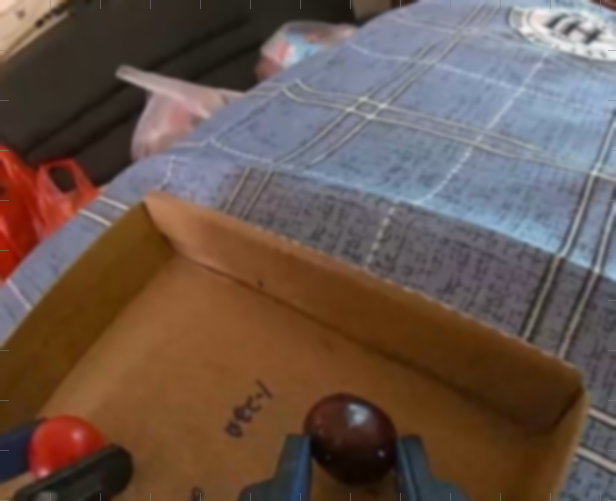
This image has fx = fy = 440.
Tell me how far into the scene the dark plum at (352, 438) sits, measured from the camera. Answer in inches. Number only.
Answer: 4.3
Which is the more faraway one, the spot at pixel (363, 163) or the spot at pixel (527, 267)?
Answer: spot at pixel (363, 163)
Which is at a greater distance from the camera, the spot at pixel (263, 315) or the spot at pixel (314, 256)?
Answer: spot at pixel (263, 315)
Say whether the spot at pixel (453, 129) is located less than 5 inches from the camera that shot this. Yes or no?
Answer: no
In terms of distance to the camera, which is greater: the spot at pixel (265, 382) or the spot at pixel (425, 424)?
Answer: spot at pixel (265, 382)
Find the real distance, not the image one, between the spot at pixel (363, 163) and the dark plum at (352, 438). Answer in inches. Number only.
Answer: 6.4
